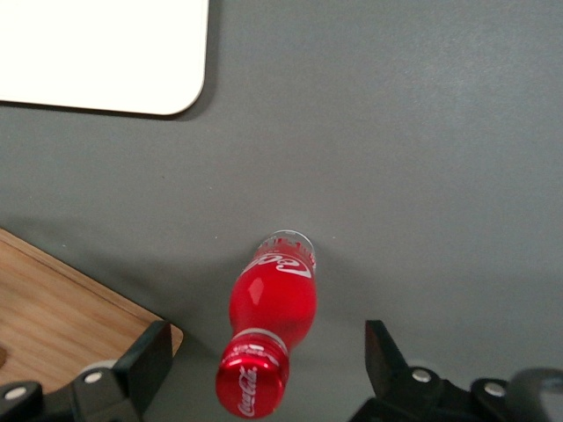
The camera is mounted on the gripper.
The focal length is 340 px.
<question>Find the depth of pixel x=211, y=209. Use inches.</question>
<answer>12.3 in.</answer>
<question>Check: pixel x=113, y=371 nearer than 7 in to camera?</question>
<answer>Yes.</answer>
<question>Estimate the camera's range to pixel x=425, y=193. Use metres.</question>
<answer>0.300 m.</answer>
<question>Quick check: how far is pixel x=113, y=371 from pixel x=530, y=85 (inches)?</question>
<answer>13.9 in.</answer>
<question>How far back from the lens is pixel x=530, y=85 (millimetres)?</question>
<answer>283 mm.</answer>
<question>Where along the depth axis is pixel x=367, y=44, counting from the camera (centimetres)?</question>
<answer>28.6 cm.</answer>
